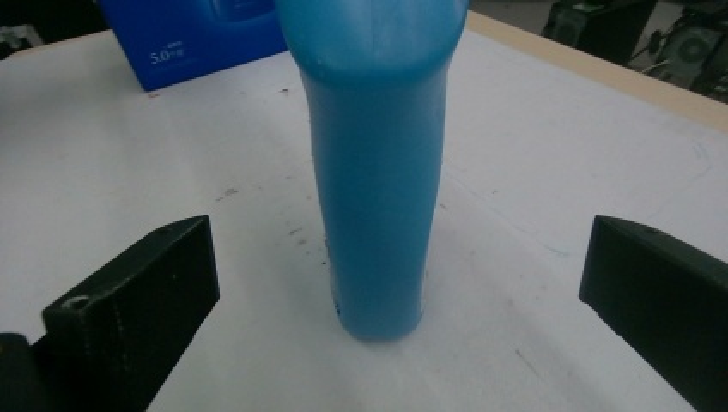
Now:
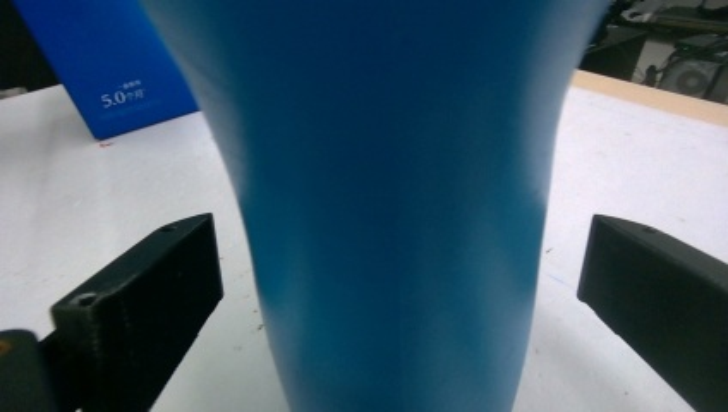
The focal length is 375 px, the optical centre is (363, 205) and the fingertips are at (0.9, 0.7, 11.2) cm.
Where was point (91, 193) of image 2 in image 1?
[152, 136]
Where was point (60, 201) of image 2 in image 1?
[129, 142]
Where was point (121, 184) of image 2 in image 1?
[173, 130]
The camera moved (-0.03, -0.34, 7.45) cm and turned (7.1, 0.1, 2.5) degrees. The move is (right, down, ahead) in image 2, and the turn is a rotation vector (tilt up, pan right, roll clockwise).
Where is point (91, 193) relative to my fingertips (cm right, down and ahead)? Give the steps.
In image 1: (152, 136)
Lens distortion: small
Without the rotation = (152, 136) rotated by (-7.1, -0.1, -2.5) degrees = (152, 192)
Parallax in x = 152 - 91 = 61 px
Pixels from centre = 152 - 363 = -211 px
Depth = (focal length · move right - pixels from centre · move ahead) / parallax = (375 · (-0.03) - (-211) · 7.45) / 61 = (-11.25 - (-1571.95)) / 61 = 1560.7 / 61 = 25.6 cm
Right of the camera ≈ -18.8 cm
Down from the camera ≈ -0.9 cm
Offset = (right, down, depth) - fingertips = (-18.8, -0.9, 25.6) - (0.9, 0.7, 11.2) = (-19.7, -1.6, 14.4) cm
Between the fingers? no
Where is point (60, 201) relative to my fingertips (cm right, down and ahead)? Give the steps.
In image 1: (129, 142)
Lens distortion: small
Without the rotation = (129, 142) rotated by (-7.1, -0.1, -2.5) degrees = (129, 199)
Parallax in x = 129 - 60 = 69 px
Pixels from centre = 129 - 363 = -234 px
Depth = (focal length · move right - pixels from centre · move ahead) / parallax = (375 · (-0.03) - (-234) · 7.45) / 69 = (-11.25 - (-1743.3)) / 69 = 1732.05 / 69 = 25.1 cm
Right of the camera ≈ -20.5 cm
Down from the camera ≈ -0.3 cm
Offset = (right, down, depth) - fingertips = (-20.5, -0.3, 25.1) - (0.9, 0.7, 11.2) = (-21.4, -1.0, 13.9) cm
Between the fingers? no
